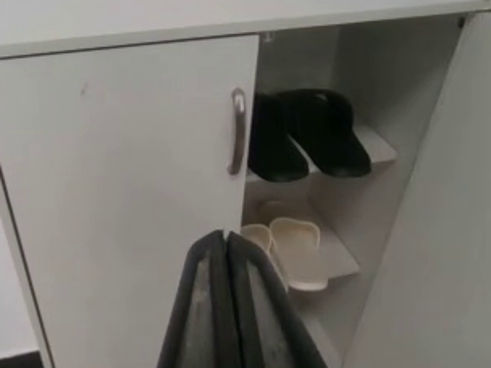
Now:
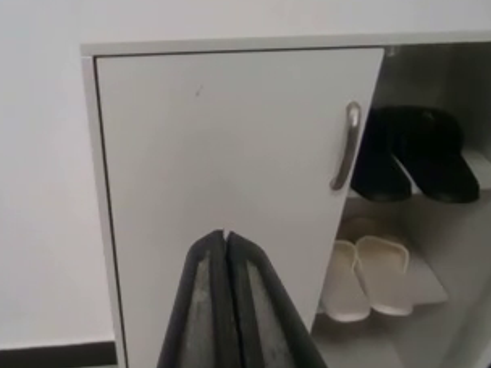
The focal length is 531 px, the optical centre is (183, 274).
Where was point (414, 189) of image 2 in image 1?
[311, 168]
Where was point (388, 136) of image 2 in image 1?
[284, 119]
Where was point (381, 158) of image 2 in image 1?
[280, 141]
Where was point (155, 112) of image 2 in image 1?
[43, 114]
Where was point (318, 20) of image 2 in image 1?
[194, 12]
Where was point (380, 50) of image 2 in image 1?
[255, 37]
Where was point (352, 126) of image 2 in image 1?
[240, 112]
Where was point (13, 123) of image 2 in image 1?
out of view
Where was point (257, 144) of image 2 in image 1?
[151, 137]
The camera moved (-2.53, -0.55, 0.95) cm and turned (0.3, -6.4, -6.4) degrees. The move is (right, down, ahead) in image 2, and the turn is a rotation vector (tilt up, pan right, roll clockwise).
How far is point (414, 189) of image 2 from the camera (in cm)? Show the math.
Match in image 1: (311, 168)
Lens distortion: small
Corrected for the turn = (311, 168) rotated by (-0.3, 6.4, 6.4) degrees = (387, 186)
Parallax in x = 387 − 414 = -27 px
Pixels from centre = 387 − 183 = 204 px
Depth = (focal length × move right − pixels from centre × move ahead) ÷ parallax = (531 × (-2.53) − 204 × 0.95) ÷ (-27) = (-1343.43 − 193.8) ÷ (-27) = -1537.23 ÷ (-27) = 56.9 cm
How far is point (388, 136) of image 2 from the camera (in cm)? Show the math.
Match in image 1: (284, 119)
Lens distortion: small
Corrected for the turn = (284, 119) rotated by (-0.3, 6.4, 6.4) degrees = (364, 133)
Parallax in x = 364 − 388 = -24 px
Pixels from centre = 364 − 183 = 181 px
Depth = (focal length × move right − pixels from centre × move ahead) ÷ parallax = (531 × (-2.53) − 181 × 0.95) ÷ (-24) = (-1343.43 − 171.95) ÷ (-24) = -1515.38 ÷ (-24) = 63.1 cm
